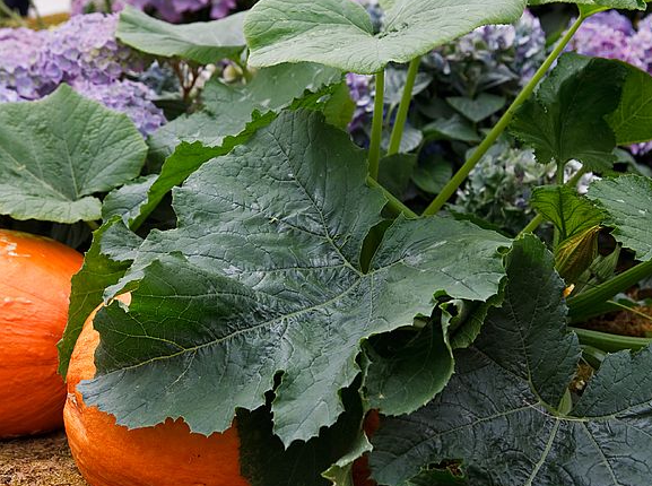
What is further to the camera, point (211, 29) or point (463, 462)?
point (211, 29)

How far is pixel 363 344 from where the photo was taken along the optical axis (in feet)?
4.07

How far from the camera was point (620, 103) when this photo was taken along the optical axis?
5.35 feet

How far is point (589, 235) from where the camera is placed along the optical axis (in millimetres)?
1484

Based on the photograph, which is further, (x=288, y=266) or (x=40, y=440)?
(x=40, y=440)

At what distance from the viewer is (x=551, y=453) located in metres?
1.24

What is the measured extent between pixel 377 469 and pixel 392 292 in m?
0.22

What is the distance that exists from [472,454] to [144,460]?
458 mm

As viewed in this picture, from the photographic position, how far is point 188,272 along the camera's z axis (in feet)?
4.26

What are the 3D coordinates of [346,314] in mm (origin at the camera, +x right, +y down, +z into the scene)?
(26, 92, 1288)

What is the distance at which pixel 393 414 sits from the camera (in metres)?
1.18

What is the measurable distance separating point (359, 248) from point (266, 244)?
0.42ft

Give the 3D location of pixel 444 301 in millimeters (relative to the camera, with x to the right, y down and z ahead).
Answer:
(153, 75, 1297)

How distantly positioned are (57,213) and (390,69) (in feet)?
3.23

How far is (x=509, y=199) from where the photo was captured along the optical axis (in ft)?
6.74

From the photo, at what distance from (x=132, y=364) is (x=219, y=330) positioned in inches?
4.9

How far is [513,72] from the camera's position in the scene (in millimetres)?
2347

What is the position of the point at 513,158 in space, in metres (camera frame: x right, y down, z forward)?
(0.39, -0.17, 2.08)

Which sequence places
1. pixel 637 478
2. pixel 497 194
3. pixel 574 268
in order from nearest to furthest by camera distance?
pixel 637 478, pixel 574 268, pixel 497 194

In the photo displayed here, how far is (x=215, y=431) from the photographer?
4.03 ft

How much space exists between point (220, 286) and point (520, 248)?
39 cm

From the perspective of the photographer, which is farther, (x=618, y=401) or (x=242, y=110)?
(x=242, y=110)

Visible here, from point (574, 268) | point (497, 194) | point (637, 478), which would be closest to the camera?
point (637, 478)
